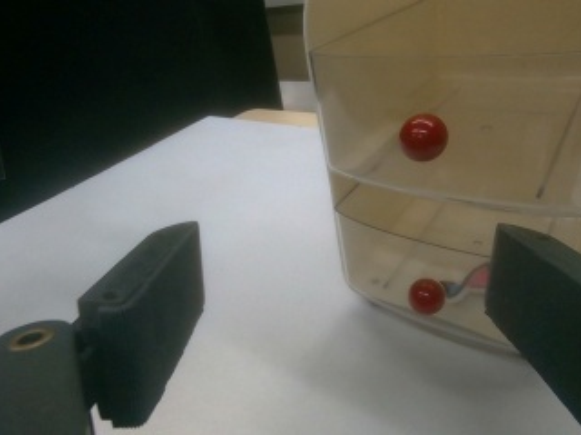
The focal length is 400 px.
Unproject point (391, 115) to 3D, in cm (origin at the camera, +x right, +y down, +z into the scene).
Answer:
(4.1, -4.1, 15.8)

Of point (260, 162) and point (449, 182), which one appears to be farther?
point (260, 162)

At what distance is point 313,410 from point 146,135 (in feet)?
2.303

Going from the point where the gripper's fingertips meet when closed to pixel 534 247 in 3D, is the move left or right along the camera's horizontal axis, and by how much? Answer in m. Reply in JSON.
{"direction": "right", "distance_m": 0.038}

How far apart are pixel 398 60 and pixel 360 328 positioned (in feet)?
0.537

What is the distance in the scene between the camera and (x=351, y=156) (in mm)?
188

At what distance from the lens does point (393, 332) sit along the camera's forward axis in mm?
237

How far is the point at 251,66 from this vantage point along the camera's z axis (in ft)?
3.413

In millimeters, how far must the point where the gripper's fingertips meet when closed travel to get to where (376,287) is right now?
121

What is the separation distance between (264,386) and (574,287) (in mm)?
190

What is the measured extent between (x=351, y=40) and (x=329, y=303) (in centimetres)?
16.4

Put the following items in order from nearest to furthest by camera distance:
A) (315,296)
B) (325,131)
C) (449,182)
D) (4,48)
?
(449,182), (325,131), (315,296), (4,48)

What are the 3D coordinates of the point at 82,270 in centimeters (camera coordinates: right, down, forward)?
(-18.3, 4.7, 35.3)

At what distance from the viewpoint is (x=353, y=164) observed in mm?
189

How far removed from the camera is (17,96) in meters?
0.603

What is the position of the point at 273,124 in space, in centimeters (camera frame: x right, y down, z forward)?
(-2.4, -13.4, 56.9)

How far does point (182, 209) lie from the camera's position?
16.14 inches

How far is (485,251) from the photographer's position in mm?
166

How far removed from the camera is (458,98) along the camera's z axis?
0.441 feet

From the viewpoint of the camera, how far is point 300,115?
63.4 cm

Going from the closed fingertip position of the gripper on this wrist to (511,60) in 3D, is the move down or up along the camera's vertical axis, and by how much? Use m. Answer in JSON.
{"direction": "up", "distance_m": 0.058}

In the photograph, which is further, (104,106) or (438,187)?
(104,106)

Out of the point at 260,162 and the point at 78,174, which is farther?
the point at 78,174

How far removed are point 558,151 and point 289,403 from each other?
17.5 centimetres

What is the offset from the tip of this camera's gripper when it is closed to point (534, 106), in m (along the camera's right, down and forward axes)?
(0.065, -0.045, 0.011)

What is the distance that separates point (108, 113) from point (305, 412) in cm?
67.9

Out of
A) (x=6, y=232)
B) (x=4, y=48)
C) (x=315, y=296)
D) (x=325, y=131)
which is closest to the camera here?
(x=325, y=131)
